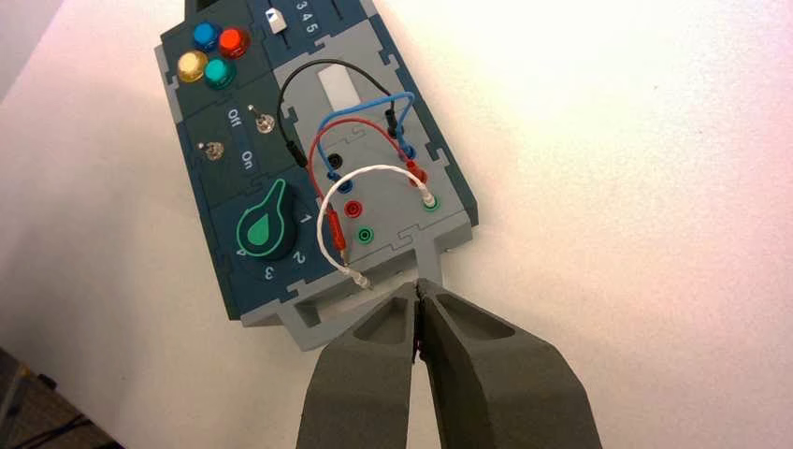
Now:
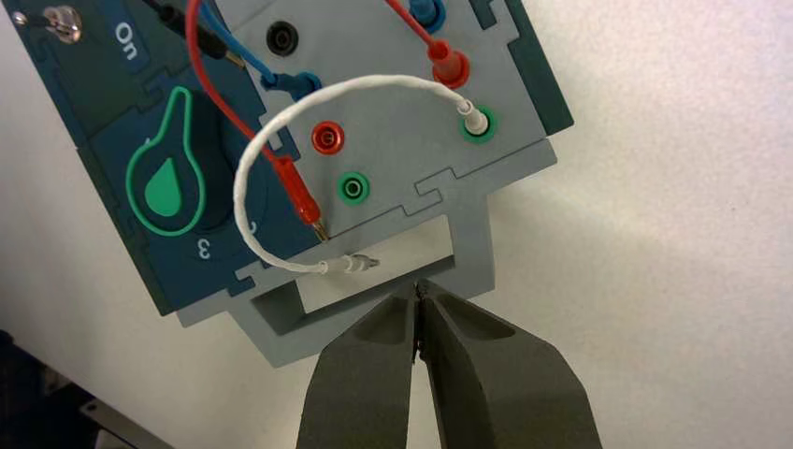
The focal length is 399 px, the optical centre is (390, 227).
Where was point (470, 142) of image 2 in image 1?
[426, 211]
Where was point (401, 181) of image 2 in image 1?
[391, 231]
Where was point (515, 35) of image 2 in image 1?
[448, 163]
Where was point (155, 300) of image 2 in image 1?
[228, 311]
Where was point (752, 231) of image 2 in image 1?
[598, 281]
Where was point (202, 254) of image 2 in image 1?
[267, 276]
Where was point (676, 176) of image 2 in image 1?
[552, 249]
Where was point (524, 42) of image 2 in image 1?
[451, 166]
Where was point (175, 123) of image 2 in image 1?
[274, 196]
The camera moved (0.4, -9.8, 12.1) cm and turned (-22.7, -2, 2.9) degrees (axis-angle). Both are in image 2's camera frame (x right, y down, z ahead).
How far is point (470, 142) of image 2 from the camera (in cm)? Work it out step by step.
Match in image 1: (426, 211)
Lens distortion: small
Without the rotation = (426, 211) rotated by (22.7, 2, -2.9) degrees = (439, 38)
Parallax in y = 38 - 142 = -104 px
Pixels from centre = 38 - 227 = -189 px
Depth = (focal length * move down - pixels from centre * move ahead) / parallax = (399 * (-9.8) - (-189) * 12.1) / (-104) = (-3910.2 - (-2286.9)) / (-104) = -1623.3 / (-104) = 15.6 cm
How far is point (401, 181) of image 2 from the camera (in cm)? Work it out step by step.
Match in image 1: (391, 231)
Lens distortion: small
Without the rotation = (391, 231) rotated by (22.7, 2, -2.9) degrees = (402, 64)
Parallax in y = 64 - 181 = -117 px
Pixels from centre = 64 - 227 = -163 px
Depth = (focal length * move down - pixels from centre * move ahead) / parallax = (399 * (-9.8) - (-163) * 12.1) / (-117) = (-3910.2 - (-1972.3)) / (-117) = -1937.9 / (-117) = 16.6 cm
